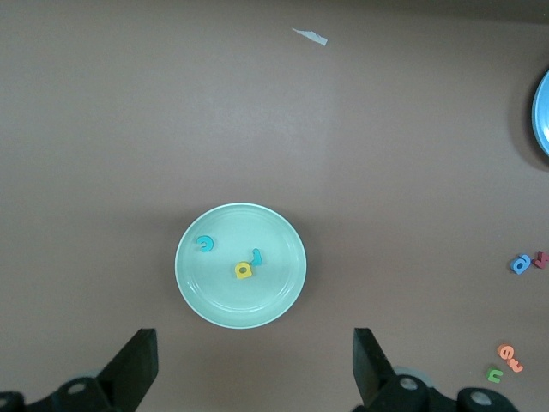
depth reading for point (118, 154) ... 19.3 in
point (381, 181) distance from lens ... 20.8 in
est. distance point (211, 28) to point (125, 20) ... 4.7 in
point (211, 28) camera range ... 18.7 in
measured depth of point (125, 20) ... 18.3 in
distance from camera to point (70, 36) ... 18.2 in
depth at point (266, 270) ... 20.8 in
